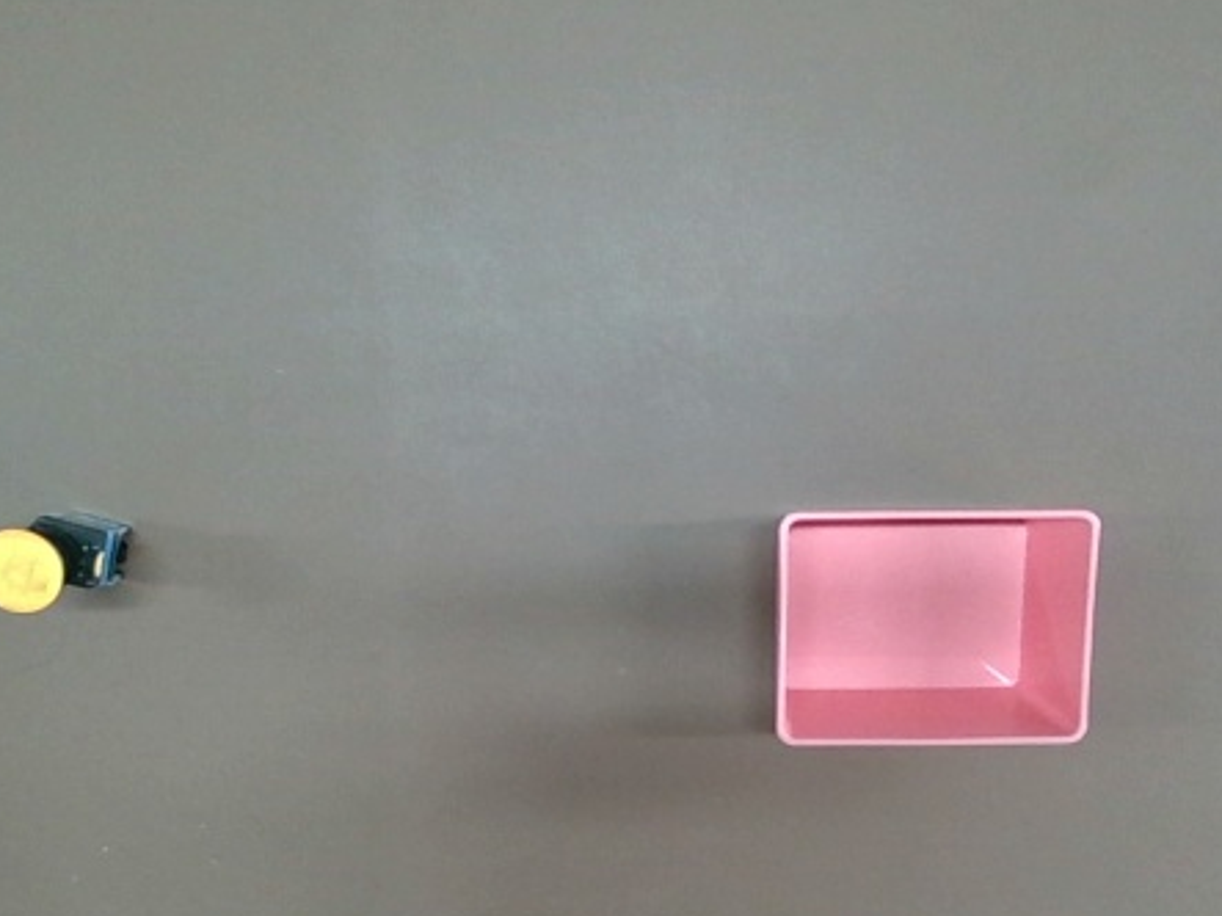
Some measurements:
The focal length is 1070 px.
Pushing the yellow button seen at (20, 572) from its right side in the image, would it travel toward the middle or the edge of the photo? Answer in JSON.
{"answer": "the edge"}

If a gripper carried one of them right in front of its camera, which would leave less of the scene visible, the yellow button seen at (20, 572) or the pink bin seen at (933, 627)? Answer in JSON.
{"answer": "the pink bin"}

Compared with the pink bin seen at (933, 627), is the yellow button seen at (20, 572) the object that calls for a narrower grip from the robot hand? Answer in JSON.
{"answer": "yes"}

